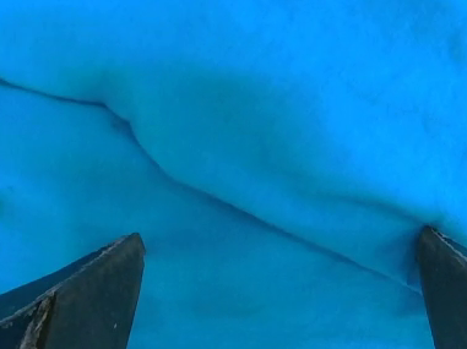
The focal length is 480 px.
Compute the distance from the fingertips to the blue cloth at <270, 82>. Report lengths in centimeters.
4.9 centimetres
